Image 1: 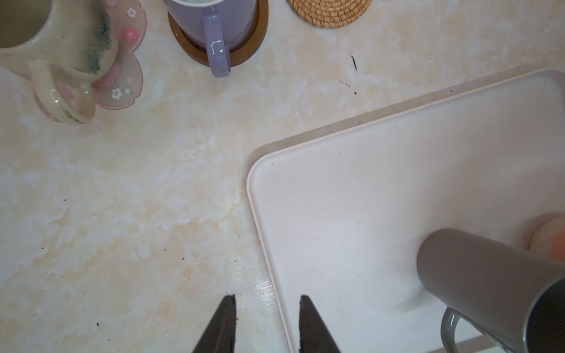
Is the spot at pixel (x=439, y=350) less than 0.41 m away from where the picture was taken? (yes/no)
yes
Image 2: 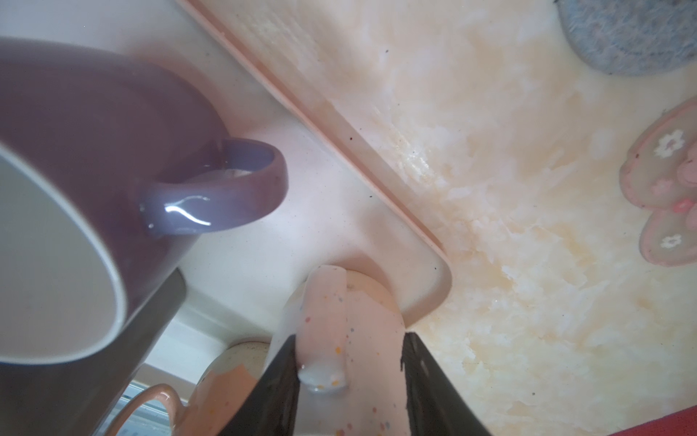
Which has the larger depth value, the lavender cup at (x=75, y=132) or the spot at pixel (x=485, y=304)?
the spot at pixel (x=485, y=304)
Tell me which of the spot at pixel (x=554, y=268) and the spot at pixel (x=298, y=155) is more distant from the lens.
the spot at pixel (x=554, y=268)
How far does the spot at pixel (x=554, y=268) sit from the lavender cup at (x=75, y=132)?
0.256 m
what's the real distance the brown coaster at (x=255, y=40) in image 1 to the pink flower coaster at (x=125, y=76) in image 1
0.151 m
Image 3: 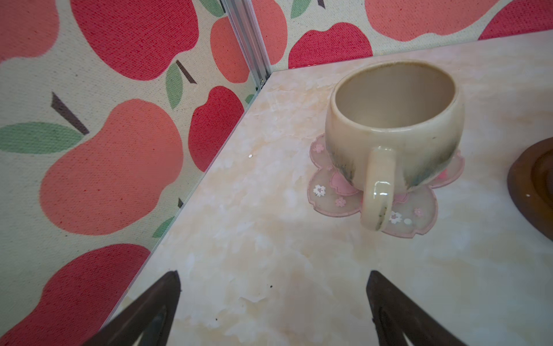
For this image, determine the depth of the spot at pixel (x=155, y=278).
0.228 m
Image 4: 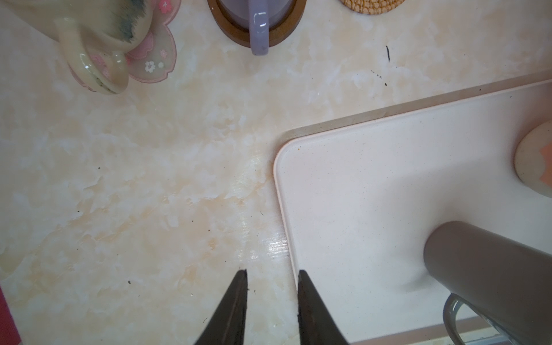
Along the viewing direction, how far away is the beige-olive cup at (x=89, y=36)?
0.151 m
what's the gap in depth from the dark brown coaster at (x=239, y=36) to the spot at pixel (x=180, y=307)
0.045 m
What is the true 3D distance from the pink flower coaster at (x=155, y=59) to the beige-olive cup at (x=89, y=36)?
0.070 m
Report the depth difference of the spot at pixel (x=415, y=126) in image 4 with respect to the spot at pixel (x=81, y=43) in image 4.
0.084 m
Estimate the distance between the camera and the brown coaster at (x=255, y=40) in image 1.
0.251 m
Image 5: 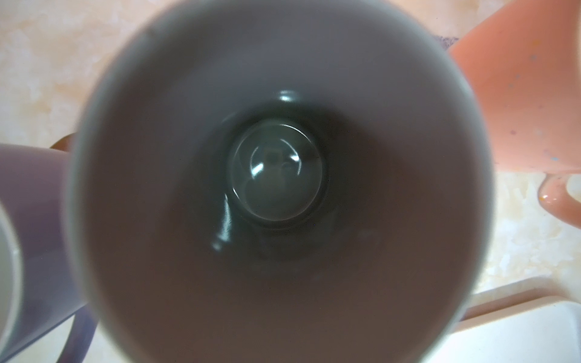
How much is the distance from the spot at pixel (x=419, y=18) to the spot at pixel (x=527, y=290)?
0.237 m
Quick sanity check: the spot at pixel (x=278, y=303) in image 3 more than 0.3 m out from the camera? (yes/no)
no
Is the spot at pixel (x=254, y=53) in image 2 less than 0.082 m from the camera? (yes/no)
no
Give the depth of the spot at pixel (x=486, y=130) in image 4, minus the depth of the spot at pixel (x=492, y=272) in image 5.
0.053 m
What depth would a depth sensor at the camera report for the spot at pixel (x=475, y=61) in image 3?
0.261 m
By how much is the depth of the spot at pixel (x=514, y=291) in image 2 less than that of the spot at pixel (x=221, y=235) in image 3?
0.043 m
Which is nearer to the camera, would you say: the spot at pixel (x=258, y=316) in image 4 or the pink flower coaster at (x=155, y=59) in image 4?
the pink flower coaster at (x=155, y=59) in image 4
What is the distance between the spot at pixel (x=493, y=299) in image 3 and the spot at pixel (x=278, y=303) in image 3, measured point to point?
0.151 m
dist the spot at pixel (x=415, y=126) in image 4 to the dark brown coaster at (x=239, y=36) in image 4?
0.224 m
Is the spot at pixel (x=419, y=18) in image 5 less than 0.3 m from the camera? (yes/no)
yes
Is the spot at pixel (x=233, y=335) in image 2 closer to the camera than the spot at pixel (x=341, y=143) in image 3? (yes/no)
no
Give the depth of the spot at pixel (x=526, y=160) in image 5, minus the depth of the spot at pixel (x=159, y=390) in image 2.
-0.067 m
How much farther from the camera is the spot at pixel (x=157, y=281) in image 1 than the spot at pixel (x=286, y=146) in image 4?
0.044 m
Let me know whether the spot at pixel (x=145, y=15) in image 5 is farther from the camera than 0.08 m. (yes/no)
yes
